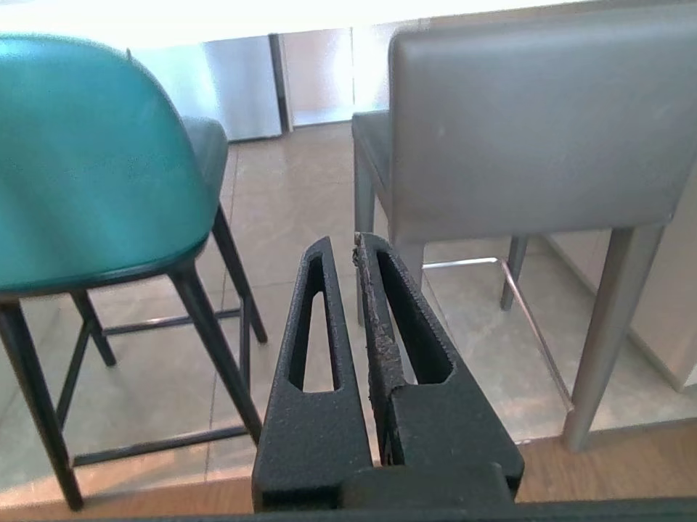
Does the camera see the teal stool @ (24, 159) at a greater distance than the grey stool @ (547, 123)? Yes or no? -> no
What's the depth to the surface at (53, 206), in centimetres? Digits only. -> 49.2
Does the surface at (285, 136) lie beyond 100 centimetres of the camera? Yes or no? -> yes
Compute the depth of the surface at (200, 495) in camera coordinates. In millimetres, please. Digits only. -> 906
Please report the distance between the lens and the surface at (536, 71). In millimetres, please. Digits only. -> 511
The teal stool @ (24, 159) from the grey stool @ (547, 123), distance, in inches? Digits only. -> 22.1
